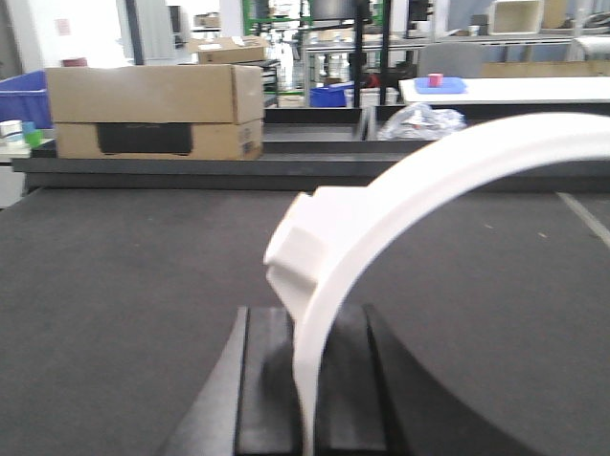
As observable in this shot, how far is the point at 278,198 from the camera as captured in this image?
1.074m

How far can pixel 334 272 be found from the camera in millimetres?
86

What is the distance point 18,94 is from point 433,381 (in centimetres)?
199.7

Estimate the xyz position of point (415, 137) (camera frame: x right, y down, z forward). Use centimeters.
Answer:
(37.7, -31.2, 162.7)

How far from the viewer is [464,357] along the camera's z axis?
0.607 metres

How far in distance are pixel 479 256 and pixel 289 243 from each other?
78.4cm

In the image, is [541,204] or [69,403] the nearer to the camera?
[69,403]

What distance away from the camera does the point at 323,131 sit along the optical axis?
5.932ft

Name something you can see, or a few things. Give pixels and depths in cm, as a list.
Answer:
- cardboard box (157, 111): 109.2 cm
- blue bin (20, 95): 170.8 cm

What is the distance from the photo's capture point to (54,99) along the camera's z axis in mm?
1118

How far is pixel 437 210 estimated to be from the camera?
3.184ft

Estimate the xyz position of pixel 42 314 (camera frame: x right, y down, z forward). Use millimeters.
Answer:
(-394, 129, 730)

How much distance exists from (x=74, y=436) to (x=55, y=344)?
179 millimetres

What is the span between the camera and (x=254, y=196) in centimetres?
109.2

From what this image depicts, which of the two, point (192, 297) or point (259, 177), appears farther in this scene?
point (259, 177)

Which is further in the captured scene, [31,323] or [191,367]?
[31,323]

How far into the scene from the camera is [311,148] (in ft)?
4.326

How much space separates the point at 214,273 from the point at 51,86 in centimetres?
66.6
